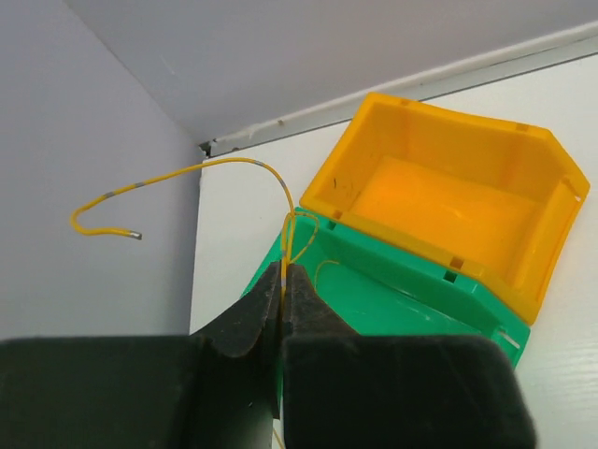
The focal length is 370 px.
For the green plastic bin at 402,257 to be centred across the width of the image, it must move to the left.
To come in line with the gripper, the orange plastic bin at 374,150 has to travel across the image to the left.
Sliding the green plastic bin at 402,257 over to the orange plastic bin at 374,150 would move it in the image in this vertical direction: up.
